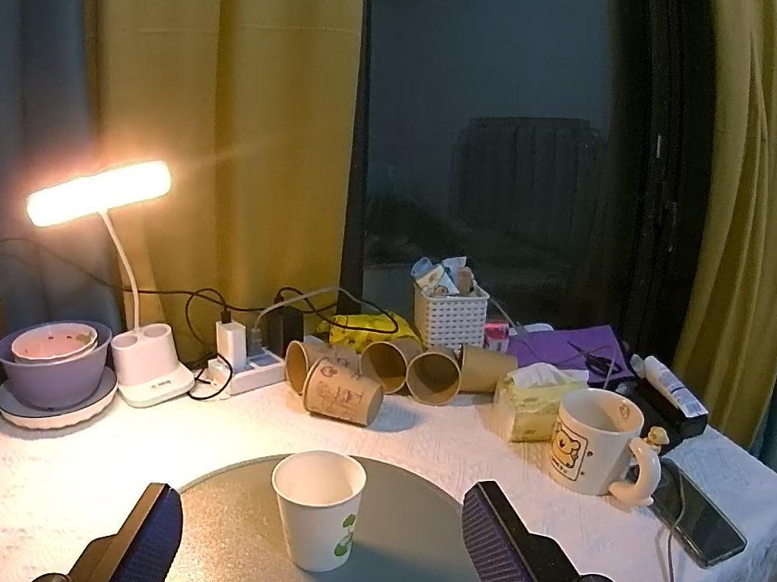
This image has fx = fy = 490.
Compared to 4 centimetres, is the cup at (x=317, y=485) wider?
Yes

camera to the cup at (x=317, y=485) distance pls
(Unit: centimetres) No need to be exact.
40

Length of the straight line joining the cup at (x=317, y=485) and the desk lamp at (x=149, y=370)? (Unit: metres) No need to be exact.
0.36

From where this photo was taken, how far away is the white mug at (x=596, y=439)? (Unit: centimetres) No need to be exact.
43

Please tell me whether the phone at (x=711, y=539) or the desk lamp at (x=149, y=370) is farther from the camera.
desk lamp

